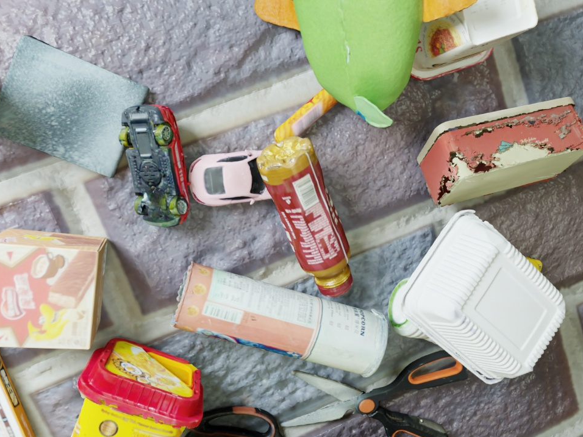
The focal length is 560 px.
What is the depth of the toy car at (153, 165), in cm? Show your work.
Edges: (142, 104), (168, 226)
Actual size across the view ≈ 12.0 cm
Size in pixels = sqrt((168 - 142)^2 + (226 - 104)^2) = 125 px
Depth = focal length * actual size / size in pixels = 560 * 12.0 / 125 = 53.8 cm
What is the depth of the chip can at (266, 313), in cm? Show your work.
Edges: (178, 293), (386, 348)
Actual size across the view ≈ 22.2 cm
Size in pixels = sqrt((386 - 178)^2 + (348 - 293)^2) = 215 px
Depth = focal length * actual size / size in pixels = 560 * 22.2 / 215 = 57.8 cm
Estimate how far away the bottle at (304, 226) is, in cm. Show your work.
Edges: (280, 141), (338, 295)
Actual size across the view ≈ 16.8 cm
Size in pixels = sqrt((338 - 280)^2 + (295 - 141)^2) = 165 px
Depth = focal length * actual size / size in pixels = 560 * 16.8 / 165 = 57.0 cm
